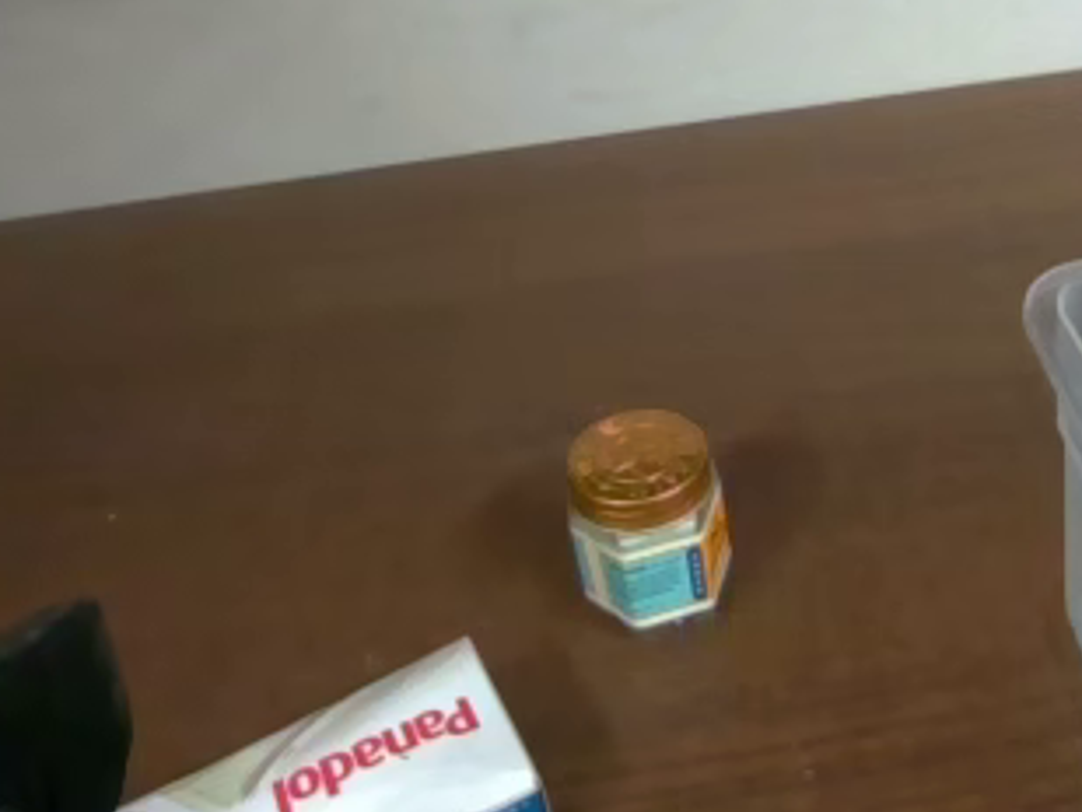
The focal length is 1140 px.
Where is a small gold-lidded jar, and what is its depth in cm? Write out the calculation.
Location: (649, 516)
Edges: (626, 410), (668, 623)
Span in the image = sqrt((668 - 626)^2 + (623 - 410)^2) = 217 px
Physical span: about 6.0 cm
Distance = focal length * physical span / span in the image = 1140 * 6.0 / 217 = 31.5 cm
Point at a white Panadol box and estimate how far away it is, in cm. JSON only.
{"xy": [348, 785], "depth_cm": 25.9}
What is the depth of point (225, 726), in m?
0.314
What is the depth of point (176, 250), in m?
0.589
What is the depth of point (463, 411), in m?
0.432
